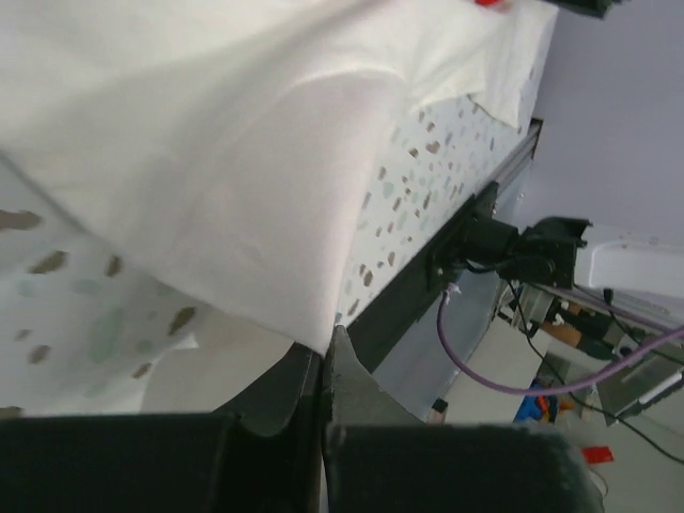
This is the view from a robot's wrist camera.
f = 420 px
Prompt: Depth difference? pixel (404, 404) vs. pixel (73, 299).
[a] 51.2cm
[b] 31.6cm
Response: [a]

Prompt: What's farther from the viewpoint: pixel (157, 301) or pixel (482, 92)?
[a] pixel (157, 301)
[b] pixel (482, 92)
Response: [b]

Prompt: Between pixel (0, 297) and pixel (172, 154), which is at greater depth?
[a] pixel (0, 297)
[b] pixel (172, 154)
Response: [b]

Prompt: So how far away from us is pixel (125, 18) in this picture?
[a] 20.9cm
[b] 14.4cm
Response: [b]

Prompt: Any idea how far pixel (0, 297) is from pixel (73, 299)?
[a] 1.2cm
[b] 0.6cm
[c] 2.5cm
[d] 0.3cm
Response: [c]

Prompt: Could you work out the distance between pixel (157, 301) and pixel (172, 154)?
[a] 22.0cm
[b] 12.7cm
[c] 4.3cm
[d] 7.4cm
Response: [d]

